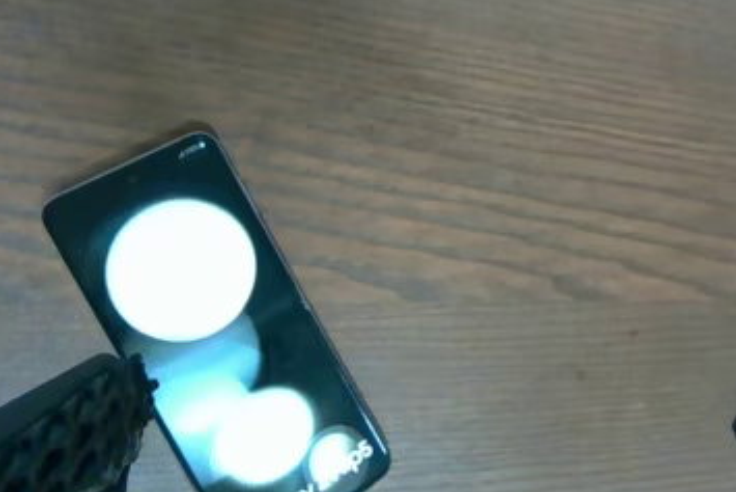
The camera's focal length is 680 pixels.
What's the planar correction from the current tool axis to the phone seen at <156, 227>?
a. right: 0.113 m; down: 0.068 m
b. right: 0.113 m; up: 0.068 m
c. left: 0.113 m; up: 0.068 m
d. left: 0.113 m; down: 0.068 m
d. left: 0.113 m; down: 0.068 m
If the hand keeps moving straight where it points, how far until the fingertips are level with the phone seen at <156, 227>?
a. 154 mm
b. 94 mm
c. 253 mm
a. 154 mm
